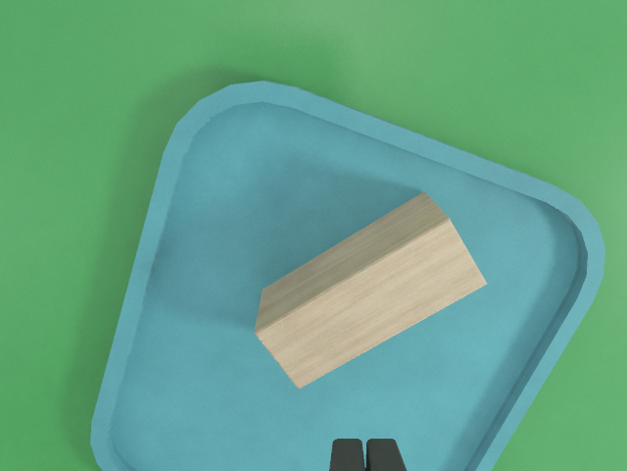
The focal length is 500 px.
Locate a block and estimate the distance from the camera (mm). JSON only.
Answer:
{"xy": [365, 290], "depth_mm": 167}

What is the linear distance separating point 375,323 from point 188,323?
0.085 m

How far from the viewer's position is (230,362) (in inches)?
8.56

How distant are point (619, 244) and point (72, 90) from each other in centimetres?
22.3

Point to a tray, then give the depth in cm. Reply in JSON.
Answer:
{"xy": [281, 211], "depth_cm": 19.5}

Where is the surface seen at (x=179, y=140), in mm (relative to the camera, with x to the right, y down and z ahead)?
(-48, -34, 179)

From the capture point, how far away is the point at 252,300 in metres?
0.208

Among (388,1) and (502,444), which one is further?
(502,444)

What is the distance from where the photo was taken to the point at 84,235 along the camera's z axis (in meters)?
0.201

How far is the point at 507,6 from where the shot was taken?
0.574 feet

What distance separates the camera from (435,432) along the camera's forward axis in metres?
0.231

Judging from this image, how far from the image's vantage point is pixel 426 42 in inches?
7.03

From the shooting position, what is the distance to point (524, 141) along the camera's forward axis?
0.626ft

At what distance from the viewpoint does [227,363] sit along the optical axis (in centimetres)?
21.8

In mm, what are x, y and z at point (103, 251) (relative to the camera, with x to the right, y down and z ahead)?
(-86, 7, 203)

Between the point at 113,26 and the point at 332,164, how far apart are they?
0.092m

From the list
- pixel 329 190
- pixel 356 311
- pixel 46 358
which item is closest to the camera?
pixel 356 311

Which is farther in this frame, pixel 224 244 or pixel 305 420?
pixel 305 420

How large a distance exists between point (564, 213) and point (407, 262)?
74 mm
